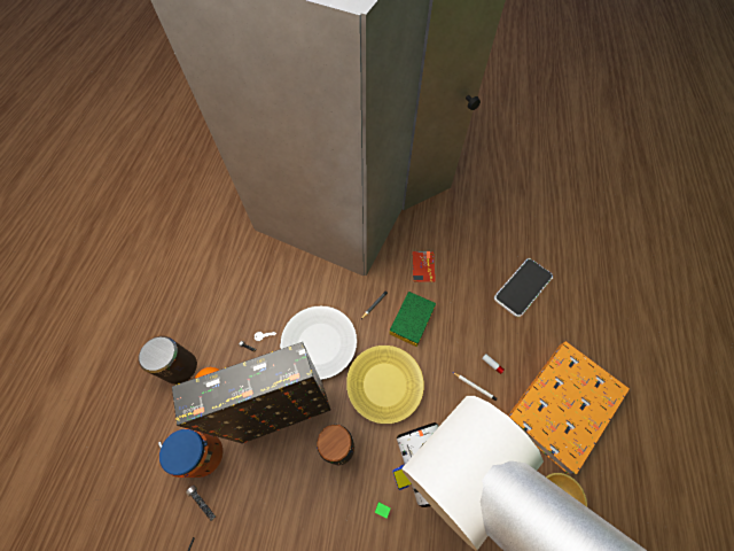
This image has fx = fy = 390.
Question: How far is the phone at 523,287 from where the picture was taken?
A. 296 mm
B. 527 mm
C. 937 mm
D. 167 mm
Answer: C

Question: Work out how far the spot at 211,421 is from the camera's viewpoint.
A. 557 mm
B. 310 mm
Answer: A

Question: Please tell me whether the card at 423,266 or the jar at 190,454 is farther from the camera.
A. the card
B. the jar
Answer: A

